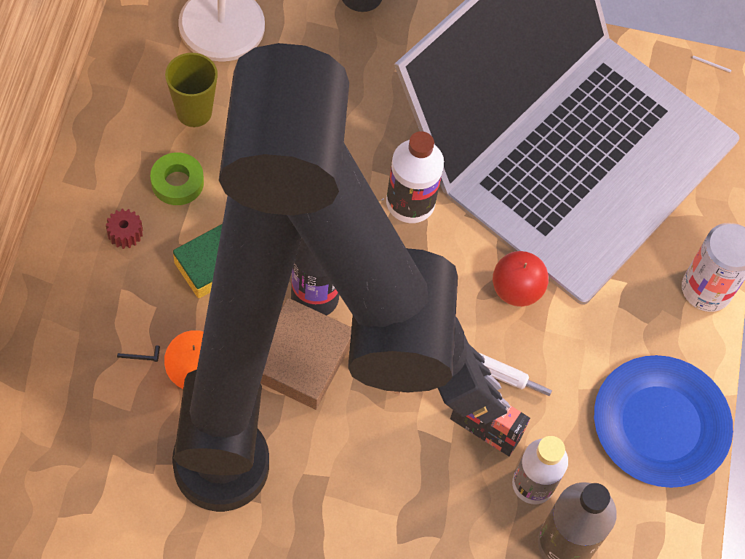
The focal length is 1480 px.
Q1. Estimate how far from the lens pixel (564, 248) is. Report lengths in feet. Return JSON.
A1. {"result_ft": 6.2}

Q2. Please tell me the depth of the cup at (192, 87) as seen from the camera. Report lengths in feet. Return JSON.
A2. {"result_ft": 6.4}

Q3. What's the z-distance of the screwdriver at (513, 375) from the camera, in feet? Return JSON.
A3. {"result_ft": 5.9}

Q4. Need depth of the hex key at (142, 357) from the camera. Report lengths in feet. Return JSON.
A4. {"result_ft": 5.9}

Q5. camera distance: pixel (319, 290) less than pixel (205, 370)? Return JSON.
A5. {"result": false}

